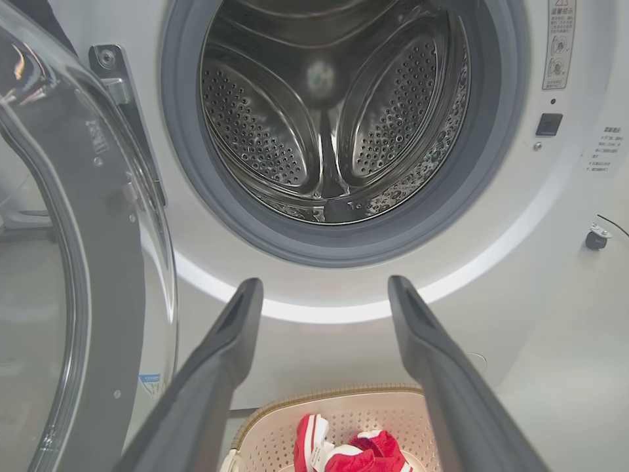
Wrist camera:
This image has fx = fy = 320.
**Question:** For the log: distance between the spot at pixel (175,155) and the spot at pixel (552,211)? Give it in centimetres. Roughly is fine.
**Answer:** About 38 cm.

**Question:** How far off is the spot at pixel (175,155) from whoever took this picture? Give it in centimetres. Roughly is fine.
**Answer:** About 29 cm.

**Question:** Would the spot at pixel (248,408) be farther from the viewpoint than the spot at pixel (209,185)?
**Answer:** Yes.

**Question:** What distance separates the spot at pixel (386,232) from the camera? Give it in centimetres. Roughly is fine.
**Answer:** About 36 cm.

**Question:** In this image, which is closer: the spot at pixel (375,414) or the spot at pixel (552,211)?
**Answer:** The spot at pixel (552,211).

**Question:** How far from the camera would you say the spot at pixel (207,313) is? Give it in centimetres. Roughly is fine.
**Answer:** About 36 cm.

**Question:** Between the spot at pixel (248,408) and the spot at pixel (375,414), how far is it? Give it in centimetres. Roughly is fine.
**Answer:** About 19 cm.

